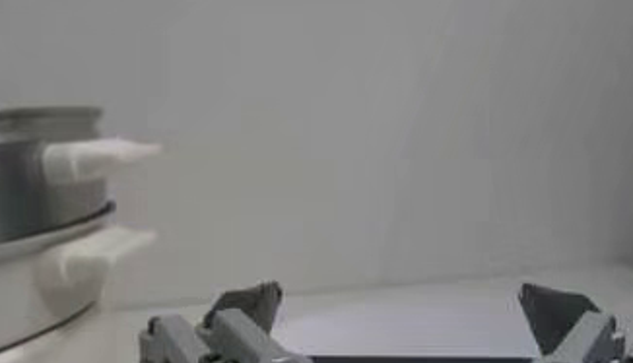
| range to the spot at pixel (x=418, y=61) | 71 centimeters |
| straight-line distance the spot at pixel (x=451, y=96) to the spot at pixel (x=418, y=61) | 5 centimeters |
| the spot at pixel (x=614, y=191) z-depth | 72 centimeters |
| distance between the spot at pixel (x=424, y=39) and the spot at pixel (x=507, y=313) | 31 centimeters |
